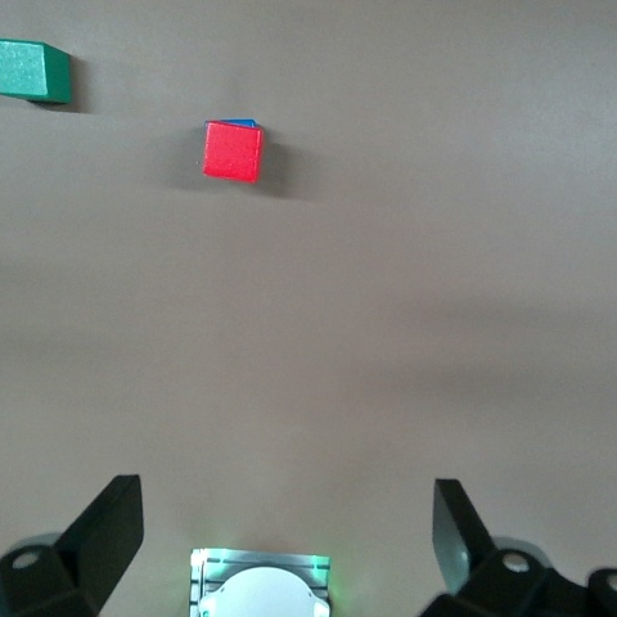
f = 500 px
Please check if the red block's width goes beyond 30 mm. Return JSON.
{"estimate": true}

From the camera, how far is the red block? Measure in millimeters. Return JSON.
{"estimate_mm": 466}

